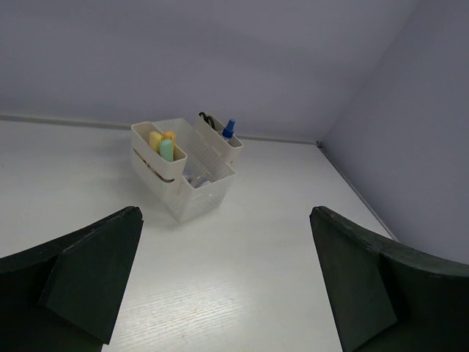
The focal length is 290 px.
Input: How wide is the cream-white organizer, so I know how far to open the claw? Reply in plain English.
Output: Around 18.9 cm across.
